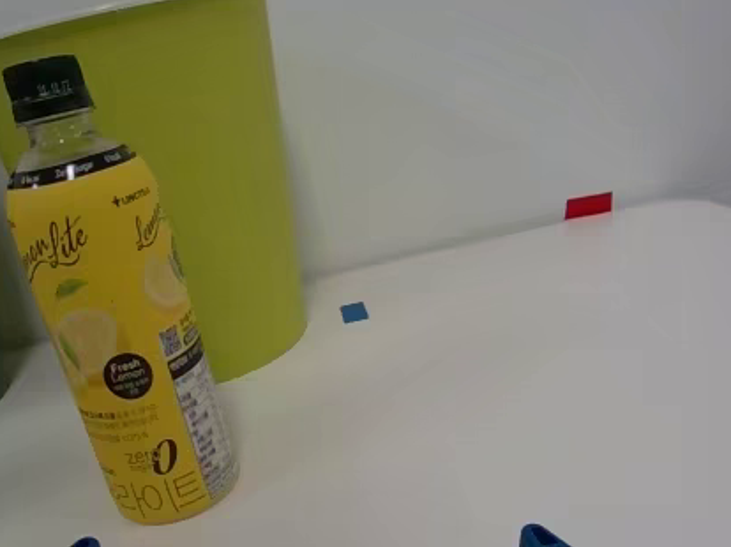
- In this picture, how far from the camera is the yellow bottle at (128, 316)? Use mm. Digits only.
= 285
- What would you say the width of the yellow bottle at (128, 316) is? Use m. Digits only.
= 0.06
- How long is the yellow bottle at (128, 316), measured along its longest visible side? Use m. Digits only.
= 0.20
